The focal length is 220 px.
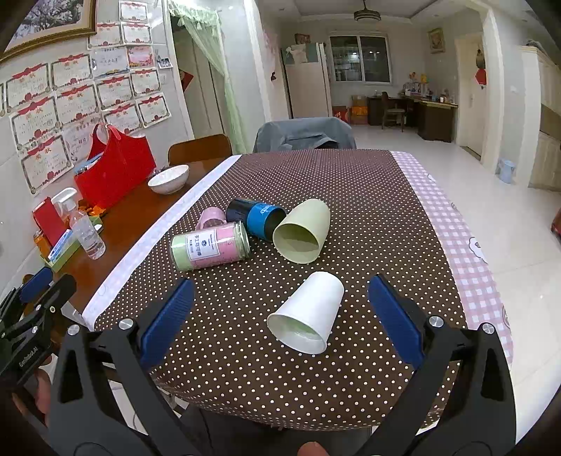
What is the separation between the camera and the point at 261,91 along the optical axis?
211.3cm

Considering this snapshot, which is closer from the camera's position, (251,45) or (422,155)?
(251,45)

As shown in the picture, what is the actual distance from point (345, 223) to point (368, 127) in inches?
167.29

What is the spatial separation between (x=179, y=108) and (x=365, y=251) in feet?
5.418

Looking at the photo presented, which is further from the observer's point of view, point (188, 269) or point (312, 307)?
point (188, 269)

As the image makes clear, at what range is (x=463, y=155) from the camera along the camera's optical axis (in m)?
2.361

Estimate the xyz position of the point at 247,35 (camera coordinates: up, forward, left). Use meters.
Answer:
(2.002, 1.741, 0.379)

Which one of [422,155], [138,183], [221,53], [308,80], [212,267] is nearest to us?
[212,267]

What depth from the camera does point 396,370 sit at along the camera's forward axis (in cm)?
17.5

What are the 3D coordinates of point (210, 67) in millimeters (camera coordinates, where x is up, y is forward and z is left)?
(1676, 1901, 791)

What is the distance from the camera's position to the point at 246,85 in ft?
6.824

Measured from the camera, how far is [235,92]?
212.3 cm

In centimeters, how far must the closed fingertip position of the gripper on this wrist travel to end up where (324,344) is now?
12.5

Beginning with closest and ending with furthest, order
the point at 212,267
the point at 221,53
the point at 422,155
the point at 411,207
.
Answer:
the point at 212,267
the point at 411,207
the point at 221,53
the point at 422,155

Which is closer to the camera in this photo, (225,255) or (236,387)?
(236,387)

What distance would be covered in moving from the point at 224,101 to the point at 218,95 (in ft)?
0.329

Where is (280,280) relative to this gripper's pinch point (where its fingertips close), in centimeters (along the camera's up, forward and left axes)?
(-6.1, 19.5, 0.2)

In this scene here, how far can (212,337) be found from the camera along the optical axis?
0.247 m

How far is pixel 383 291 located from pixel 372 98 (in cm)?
479.1

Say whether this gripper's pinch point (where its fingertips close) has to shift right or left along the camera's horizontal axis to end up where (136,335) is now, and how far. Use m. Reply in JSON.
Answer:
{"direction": "left", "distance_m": 0.056}

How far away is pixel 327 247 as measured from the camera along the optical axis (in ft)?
1.211

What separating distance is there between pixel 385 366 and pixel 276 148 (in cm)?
101.9

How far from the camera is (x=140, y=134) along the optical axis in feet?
3.493

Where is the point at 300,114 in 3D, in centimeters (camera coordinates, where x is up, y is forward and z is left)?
(185.6, 358.6, -33.9)

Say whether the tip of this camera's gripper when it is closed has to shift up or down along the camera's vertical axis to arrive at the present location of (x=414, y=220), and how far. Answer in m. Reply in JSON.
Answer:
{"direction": "up", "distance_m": 0.030}

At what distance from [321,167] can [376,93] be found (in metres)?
4.642

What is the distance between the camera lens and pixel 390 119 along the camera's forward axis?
3740 mm
